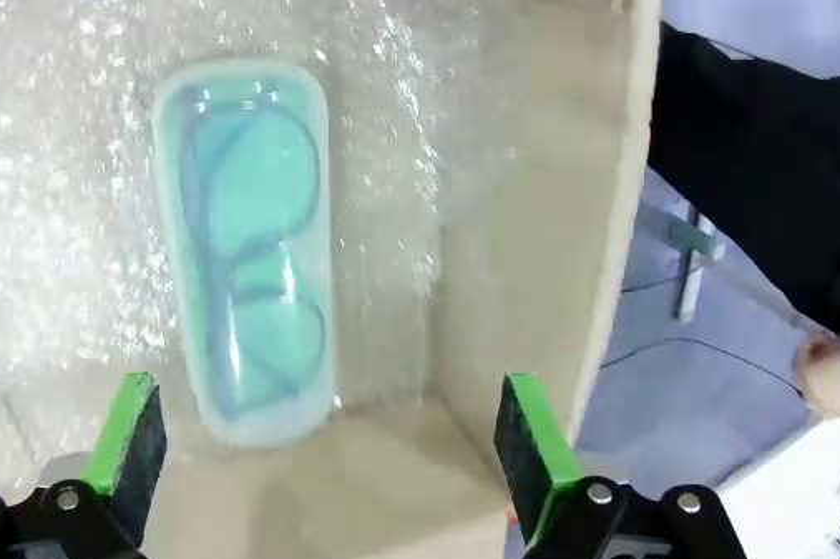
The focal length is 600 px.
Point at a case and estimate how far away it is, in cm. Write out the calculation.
Pixel: (248, 251)
Edge pixels: (170, 255), (329, 251)
Size in the image = sqrt((329 - 170)^2 + (255 - 251)^2) = 159 px
True size: about 5.9 cm
Distance from the camera = focal length * true size / size in the image = 600 * 5.9 / 159 = 22.3 cm
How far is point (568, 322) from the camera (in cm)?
20.6
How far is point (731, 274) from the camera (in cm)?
153.0
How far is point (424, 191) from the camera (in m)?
0.252
